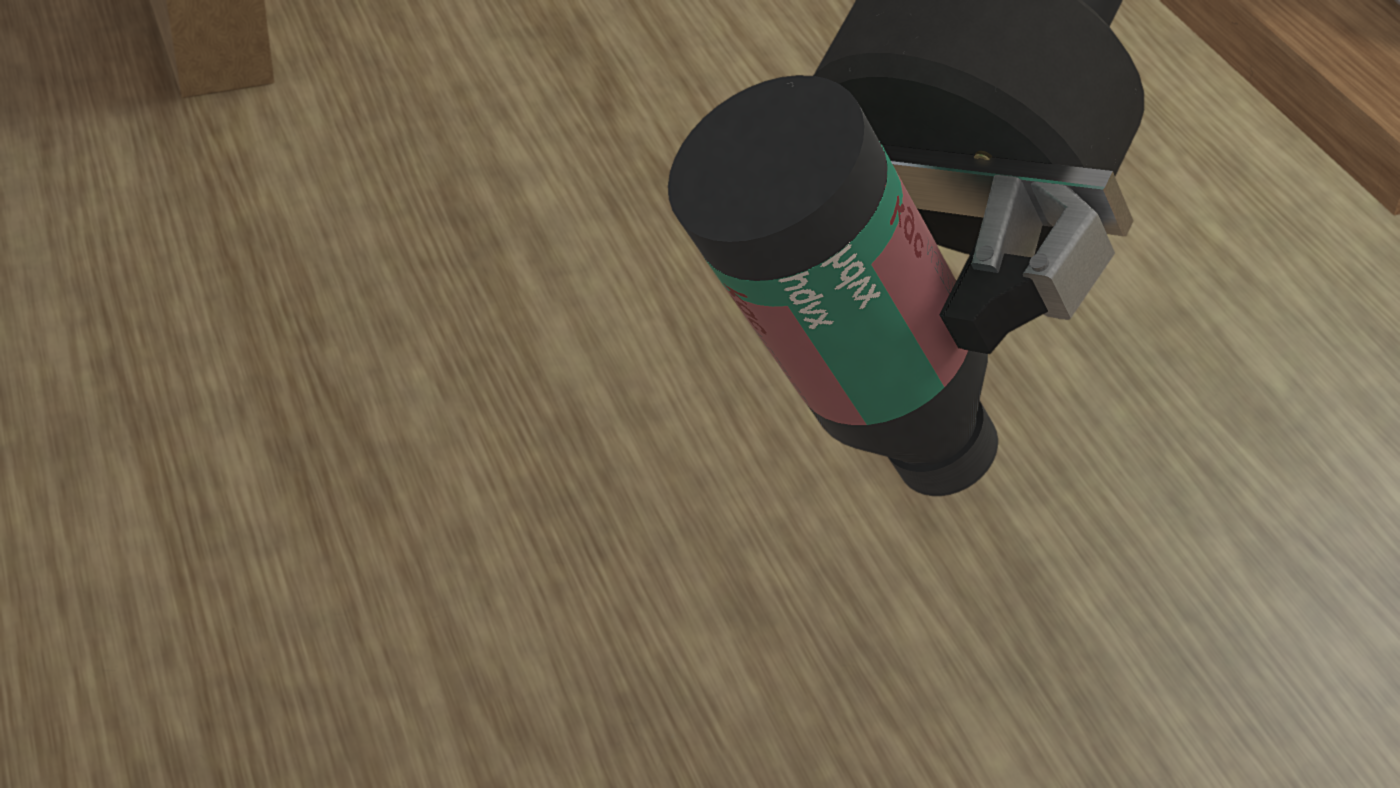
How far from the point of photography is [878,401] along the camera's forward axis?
1.614 ft

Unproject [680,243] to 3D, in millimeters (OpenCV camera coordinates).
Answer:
(-22, -171, 2231)

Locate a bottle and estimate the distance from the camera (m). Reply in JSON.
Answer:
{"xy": [836, 275], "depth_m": 0.456}

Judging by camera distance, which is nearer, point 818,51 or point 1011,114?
point 1011,114

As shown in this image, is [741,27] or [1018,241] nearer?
[1018,241]

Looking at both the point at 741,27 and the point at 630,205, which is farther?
the point at 741,27

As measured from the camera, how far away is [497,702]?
5.600 feet

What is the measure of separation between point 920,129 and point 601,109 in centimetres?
196.1

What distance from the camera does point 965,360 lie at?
0.500 metres

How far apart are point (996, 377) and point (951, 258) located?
21.1 centimetres

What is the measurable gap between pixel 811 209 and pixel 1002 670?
136.8cm

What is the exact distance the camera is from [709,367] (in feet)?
6.774

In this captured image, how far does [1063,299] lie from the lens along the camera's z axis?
48.1cm

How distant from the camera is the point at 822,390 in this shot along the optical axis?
0.493 meters

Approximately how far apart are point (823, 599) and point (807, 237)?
139.1 centimetres

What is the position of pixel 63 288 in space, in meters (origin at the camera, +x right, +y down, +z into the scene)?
(-0.691, -0.115, 2.129)

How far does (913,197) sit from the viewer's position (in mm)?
528

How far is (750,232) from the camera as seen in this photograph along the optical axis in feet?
1.463
